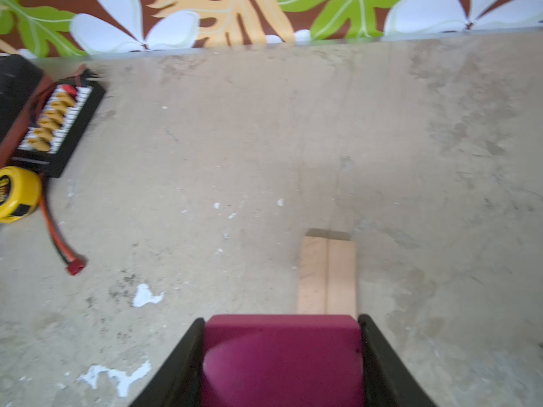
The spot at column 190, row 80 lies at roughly 0.333 metres from the camera.
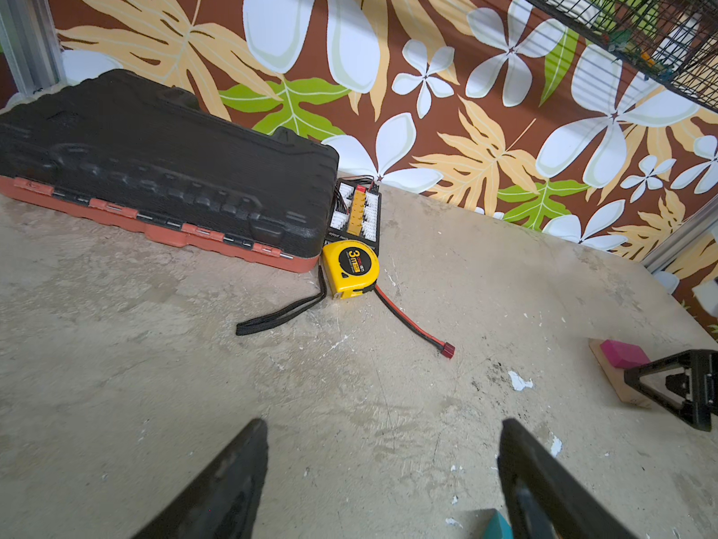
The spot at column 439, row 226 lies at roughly 0.480 metres from the camera.
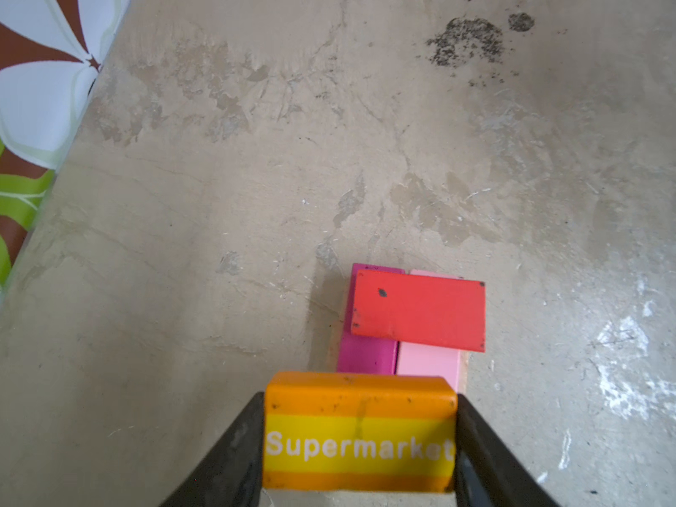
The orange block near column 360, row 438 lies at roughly 0.083 metres from the camera.
